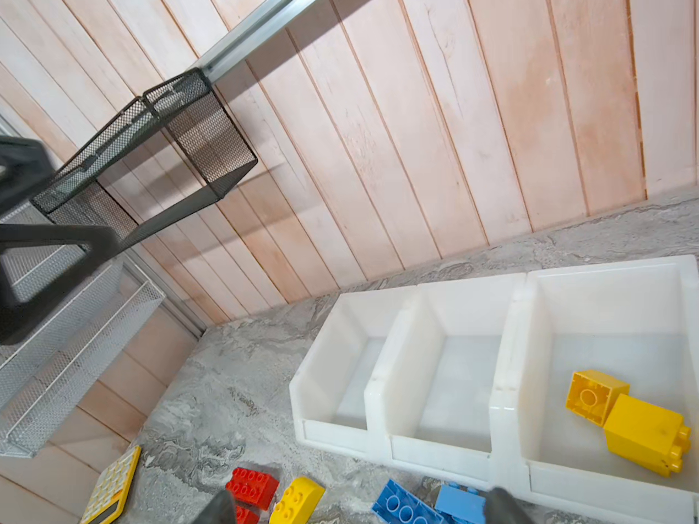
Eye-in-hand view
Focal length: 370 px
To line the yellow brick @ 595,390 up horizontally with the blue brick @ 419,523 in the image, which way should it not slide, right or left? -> right
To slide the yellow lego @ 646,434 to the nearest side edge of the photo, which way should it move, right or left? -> right
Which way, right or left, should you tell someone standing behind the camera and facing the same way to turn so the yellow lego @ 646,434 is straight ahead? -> right
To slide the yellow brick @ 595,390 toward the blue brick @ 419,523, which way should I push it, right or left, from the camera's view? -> left
